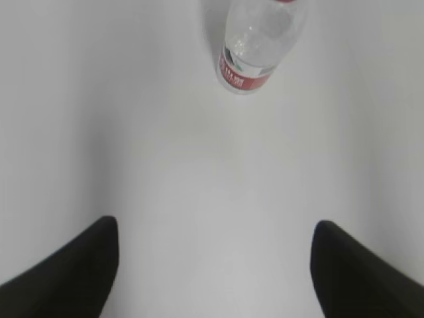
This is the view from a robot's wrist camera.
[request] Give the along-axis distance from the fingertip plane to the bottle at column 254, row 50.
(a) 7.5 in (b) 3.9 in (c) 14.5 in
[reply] (a)
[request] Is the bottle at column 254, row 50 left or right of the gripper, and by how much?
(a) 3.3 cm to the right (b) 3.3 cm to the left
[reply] (a)
